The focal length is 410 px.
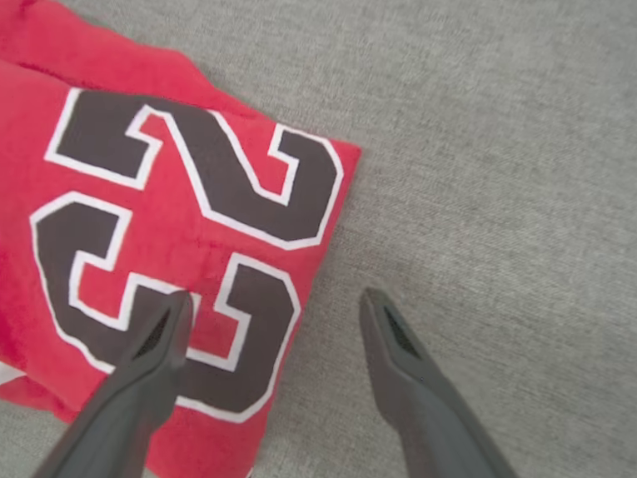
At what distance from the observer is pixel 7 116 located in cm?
10.7

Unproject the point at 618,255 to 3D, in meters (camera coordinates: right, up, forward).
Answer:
(0.098, -0.005, 0.146)

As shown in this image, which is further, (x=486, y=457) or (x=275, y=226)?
(x=275, y=226)

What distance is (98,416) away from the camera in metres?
0.065

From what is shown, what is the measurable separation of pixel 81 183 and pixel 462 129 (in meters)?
0.129

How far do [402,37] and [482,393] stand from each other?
0.435 ft

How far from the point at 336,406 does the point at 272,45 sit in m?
0.141

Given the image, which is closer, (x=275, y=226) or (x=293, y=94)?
(x=275, y=226)

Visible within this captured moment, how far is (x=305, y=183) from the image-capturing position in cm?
12.3

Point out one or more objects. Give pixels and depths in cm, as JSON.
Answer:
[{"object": "black number", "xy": [309, 181], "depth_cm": 12.4}]

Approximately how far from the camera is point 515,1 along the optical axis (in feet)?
0.537

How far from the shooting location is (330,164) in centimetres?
12.9

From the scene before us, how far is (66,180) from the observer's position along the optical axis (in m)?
0.104

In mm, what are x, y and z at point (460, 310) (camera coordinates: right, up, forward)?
(47, -24, 146)

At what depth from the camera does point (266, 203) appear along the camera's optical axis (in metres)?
0.116

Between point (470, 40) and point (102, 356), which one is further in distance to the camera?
point (470, 40)

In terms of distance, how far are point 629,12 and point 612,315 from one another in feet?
0.372

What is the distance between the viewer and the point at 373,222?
0.496ft
